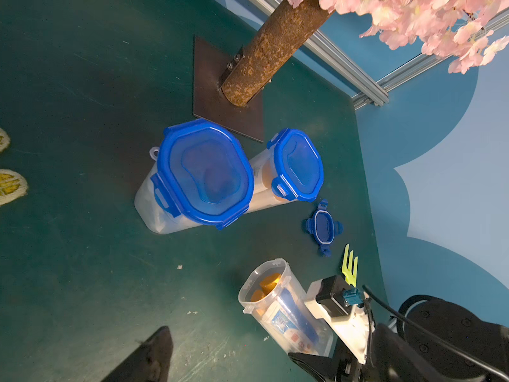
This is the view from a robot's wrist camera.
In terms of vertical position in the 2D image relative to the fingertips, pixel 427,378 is further down.
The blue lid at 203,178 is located 0.128 metres from the end effector's fingertips.
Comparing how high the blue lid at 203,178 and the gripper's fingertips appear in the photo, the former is higher.
